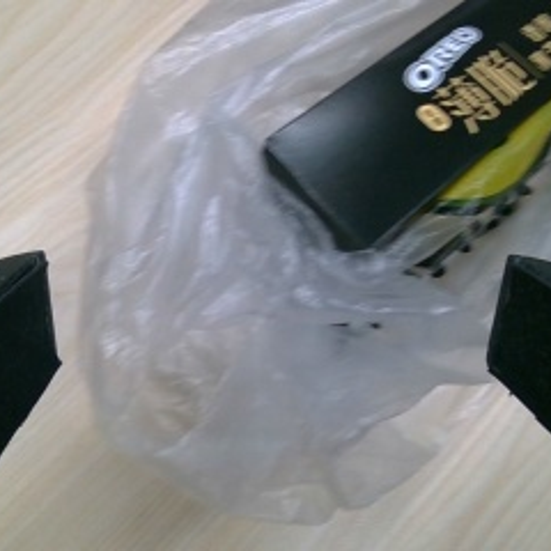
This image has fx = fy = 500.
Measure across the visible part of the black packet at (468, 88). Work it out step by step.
Physical size ≈ 5.3 cm
Endpoints: (419, 32), (508, 134)
Size in pixels = √((508 − 419)² + (134 − 32)²) = 135 px
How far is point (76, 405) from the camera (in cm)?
19.0
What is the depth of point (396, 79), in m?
0.187
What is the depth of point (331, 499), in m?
0.186
